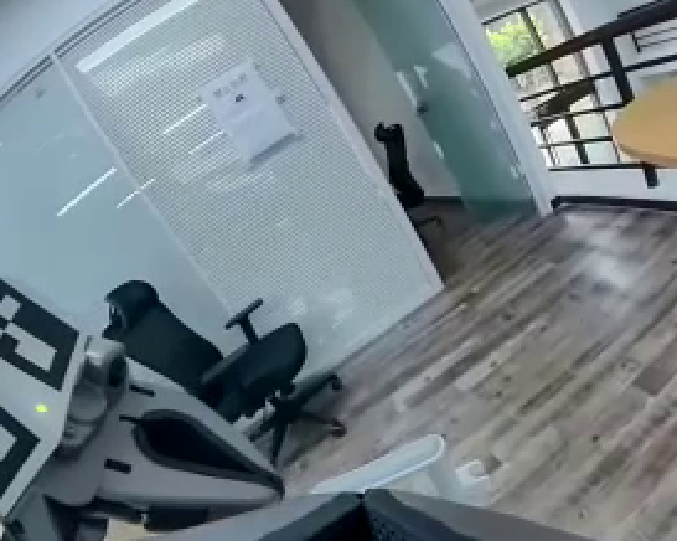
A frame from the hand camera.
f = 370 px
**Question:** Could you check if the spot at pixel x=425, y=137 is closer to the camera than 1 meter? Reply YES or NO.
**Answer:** NO.

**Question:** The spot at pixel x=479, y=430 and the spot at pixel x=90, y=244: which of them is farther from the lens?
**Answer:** The spot at pixel x=90, y=244.

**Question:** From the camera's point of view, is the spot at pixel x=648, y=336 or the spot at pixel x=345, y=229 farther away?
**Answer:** The spot at pixel x=345, y=229.

